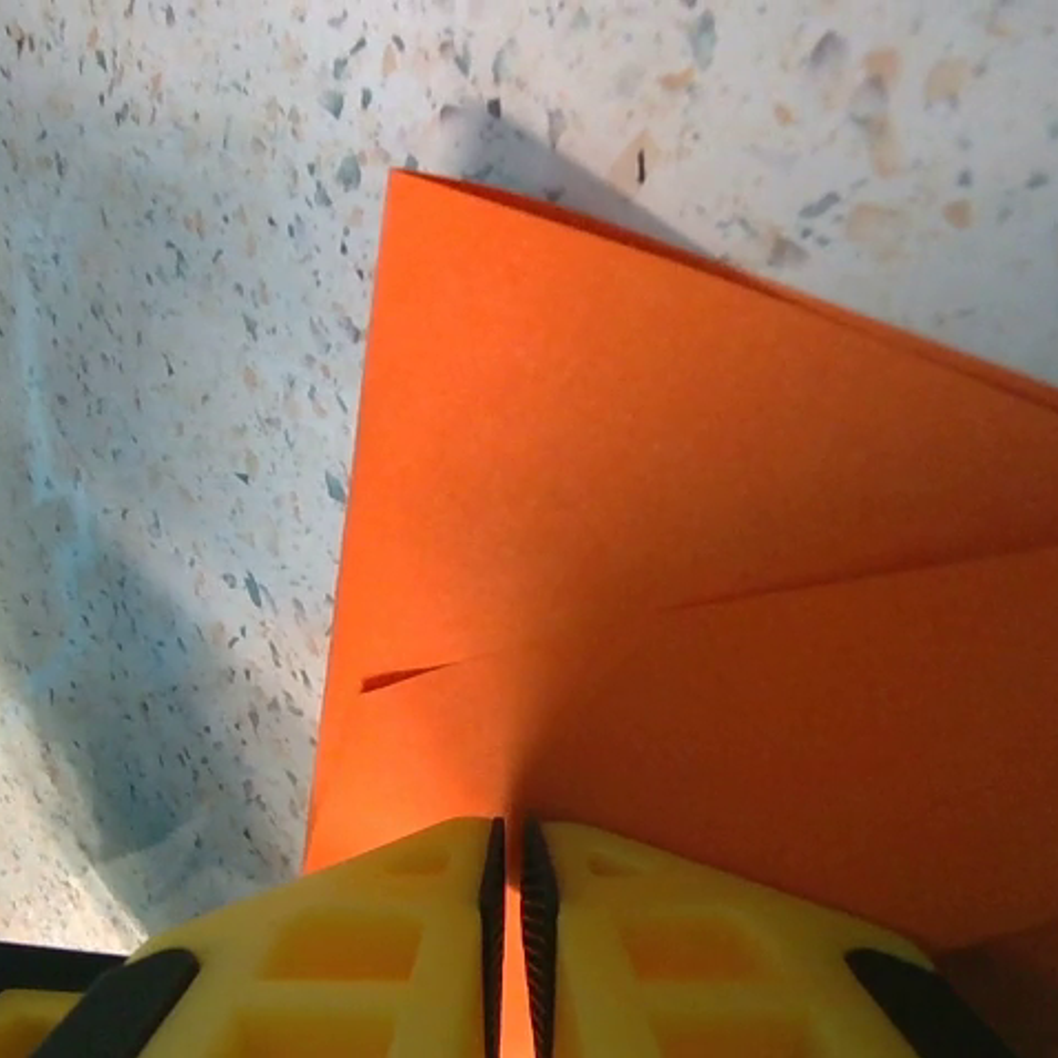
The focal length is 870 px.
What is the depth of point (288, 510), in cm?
11.2
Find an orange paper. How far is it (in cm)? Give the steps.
Position in the image: (740, 578)
Opposite edges: (754, 878), (827, 305)
Size in the image = √((827 - 754)² + (878 - 305)²) = 578 px
Actual size ≈ 4.6 cm
Depth = focal length × actual size / size in the image = 870 × 4.6 / 578 = 6.9 cm
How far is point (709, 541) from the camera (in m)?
0.068
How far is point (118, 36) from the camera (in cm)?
11.3
